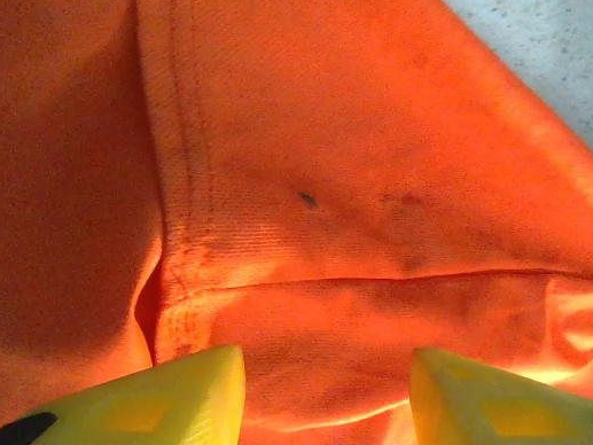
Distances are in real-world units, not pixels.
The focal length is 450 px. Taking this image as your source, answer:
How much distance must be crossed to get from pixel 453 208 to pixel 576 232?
3.22 inches

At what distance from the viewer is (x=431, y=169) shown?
0.663 feet

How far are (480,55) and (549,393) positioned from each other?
0.16 meters

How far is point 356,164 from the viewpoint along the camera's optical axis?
0.602ft

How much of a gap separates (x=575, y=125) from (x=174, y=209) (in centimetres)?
27.6

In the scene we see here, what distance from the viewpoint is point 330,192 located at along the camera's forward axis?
7.02 inches

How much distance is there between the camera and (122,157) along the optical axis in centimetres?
14.1

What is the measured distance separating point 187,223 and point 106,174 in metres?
0.03

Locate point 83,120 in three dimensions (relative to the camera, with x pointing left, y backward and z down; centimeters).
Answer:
(6.3, -13.5, -3.0)

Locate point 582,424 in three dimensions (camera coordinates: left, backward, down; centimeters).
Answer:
(-3.9, -6.0, 2.8)

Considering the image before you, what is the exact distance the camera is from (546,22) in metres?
0.24

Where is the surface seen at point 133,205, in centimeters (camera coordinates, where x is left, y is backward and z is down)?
(5.1, -14.4, -0.5)

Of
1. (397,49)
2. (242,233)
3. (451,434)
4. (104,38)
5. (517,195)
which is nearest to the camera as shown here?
(451,434)

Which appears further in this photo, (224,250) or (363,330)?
(363,330)

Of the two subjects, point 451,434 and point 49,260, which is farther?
point 49,260

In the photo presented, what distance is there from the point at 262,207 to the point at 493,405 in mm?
103

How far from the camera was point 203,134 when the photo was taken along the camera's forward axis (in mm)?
150

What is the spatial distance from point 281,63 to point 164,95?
1.69 inches

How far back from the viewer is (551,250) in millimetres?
233

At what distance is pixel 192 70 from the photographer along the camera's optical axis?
144 millimetres

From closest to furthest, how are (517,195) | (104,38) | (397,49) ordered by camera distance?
(104,38) < (397,49) < (517,195)

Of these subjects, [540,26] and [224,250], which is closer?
[224,250]

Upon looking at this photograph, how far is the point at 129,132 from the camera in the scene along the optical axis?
0.14 meters
